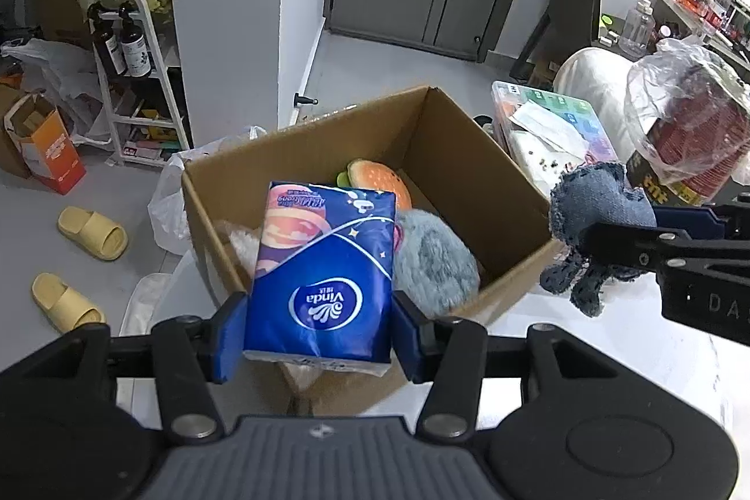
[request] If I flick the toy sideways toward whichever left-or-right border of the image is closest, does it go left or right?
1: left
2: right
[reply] 2: right
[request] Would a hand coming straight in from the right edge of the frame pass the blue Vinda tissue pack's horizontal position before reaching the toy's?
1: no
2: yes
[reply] 1: no
